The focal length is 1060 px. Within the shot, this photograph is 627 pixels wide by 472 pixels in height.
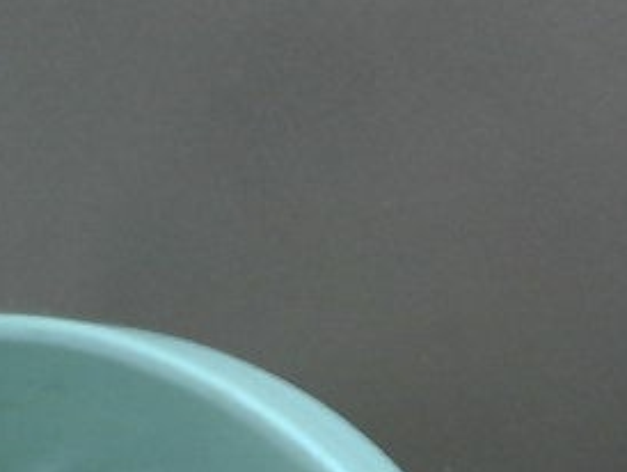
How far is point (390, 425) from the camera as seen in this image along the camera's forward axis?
0.190 meters

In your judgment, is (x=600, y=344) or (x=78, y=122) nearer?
(x=600, y=344)

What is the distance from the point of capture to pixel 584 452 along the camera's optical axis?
179mm

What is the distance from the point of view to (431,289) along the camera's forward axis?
0.618 ft

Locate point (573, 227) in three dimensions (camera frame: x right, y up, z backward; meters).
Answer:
(0.045, 0.001, -0.181)

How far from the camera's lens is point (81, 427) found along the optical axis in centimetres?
18.1

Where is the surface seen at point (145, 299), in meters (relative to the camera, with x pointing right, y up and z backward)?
(-0.032, -0.012, -0.206)

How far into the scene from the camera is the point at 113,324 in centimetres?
20.8

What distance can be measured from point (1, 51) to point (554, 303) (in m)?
0.120

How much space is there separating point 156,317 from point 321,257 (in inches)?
1.35

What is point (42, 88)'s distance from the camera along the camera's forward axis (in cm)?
21.4

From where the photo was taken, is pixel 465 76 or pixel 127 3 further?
pixel 127 3

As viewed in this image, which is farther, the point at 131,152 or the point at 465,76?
the point at 131,152

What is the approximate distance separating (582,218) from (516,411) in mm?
36

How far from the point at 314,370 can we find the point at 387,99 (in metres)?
0.051

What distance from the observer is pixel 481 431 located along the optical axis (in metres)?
0.185

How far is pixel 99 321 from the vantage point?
0.686 feet

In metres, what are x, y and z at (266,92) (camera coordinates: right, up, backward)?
(-0.009, 0.027, -0.199)

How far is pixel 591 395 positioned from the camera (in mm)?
179

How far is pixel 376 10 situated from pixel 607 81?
1.75 inches

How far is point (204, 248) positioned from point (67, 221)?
29mm
